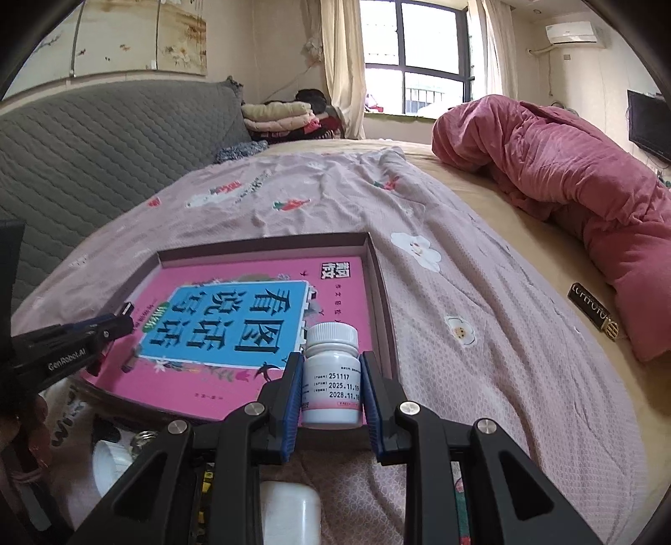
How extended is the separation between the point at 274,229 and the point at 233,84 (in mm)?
1807

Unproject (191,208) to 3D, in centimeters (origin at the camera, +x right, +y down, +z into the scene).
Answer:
(-33.8, -20.2, 52.6)

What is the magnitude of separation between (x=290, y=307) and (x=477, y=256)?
23.7cm

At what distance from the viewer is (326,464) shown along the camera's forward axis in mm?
133

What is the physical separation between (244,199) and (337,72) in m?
2.363

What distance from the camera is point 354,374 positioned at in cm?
10.1

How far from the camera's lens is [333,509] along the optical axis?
11.0 cm

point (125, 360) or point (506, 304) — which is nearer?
point (125, 360)

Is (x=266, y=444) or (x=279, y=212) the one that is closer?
(x=266, y=444)

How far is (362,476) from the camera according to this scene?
0.411 ft

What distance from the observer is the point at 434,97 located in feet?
8.274

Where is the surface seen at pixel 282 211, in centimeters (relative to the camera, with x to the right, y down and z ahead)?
(-9.3, -15.3, 45.6)

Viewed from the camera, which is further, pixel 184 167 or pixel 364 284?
pixel 184 167

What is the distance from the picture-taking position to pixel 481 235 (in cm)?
36.8

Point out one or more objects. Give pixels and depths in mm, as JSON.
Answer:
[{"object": "white pill bottle", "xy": [332, 377], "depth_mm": 98}]

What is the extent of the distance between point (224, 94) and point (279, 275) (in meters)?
1.723

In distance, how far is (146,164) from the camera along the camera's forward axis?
71.9cm

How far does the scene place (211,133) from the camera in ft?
3.649
